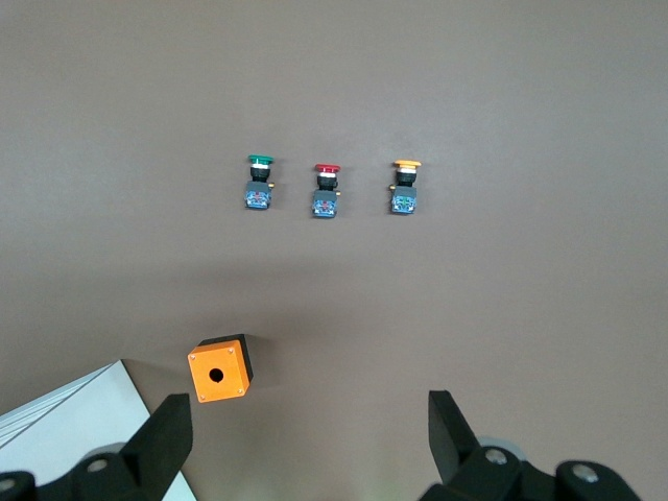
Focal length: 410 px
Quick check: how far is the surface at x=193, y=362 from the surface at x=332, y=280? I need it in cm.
24.2 cm.
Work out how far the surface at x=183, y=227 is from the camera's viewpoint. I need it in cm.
63.2 cm.
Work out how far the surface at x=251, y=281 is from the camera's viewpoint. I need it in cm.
64.2 cm.
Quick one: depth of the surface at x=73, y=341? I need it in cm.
65.8 cm.
